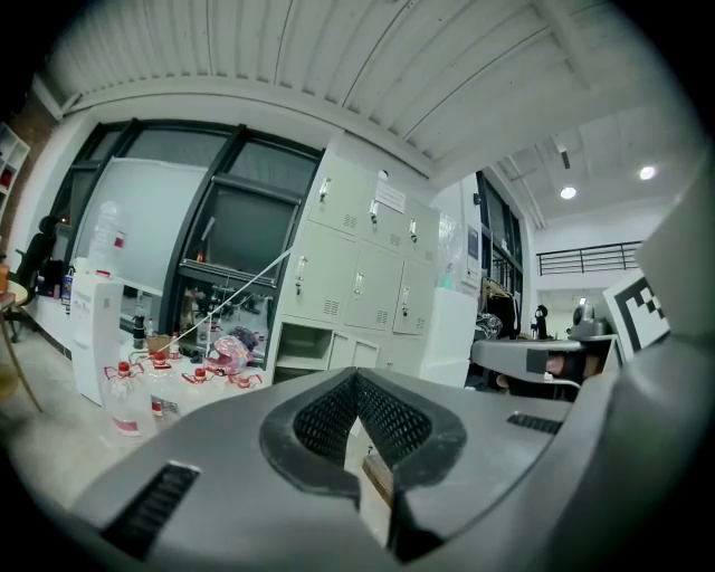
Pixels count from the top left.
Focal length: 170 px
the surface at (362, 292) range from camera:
85.0 centimetres.
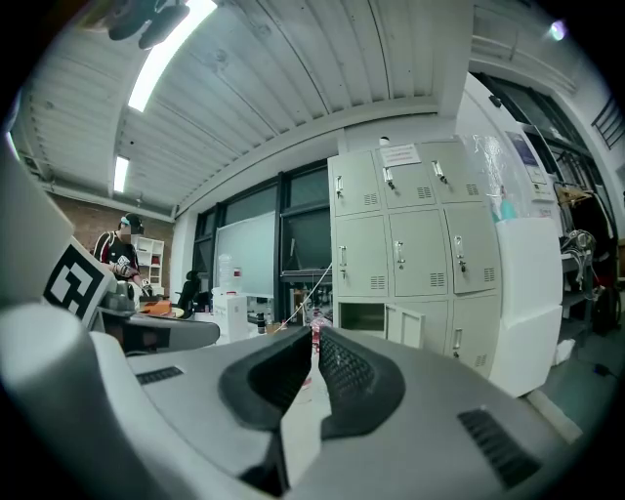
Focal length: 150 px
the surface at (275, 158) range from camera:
176.4 centimetres.
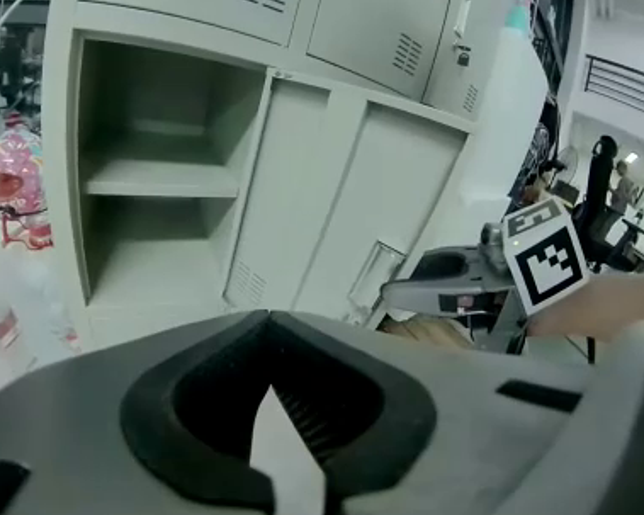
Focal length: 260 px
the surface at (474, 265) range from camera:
26.0 centimetres.
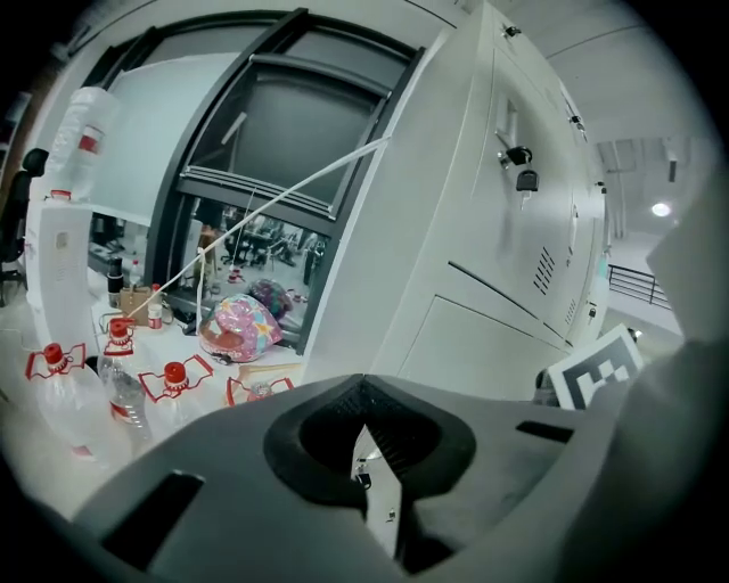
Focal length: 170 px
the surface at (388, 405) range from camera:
7.7 centimetres.
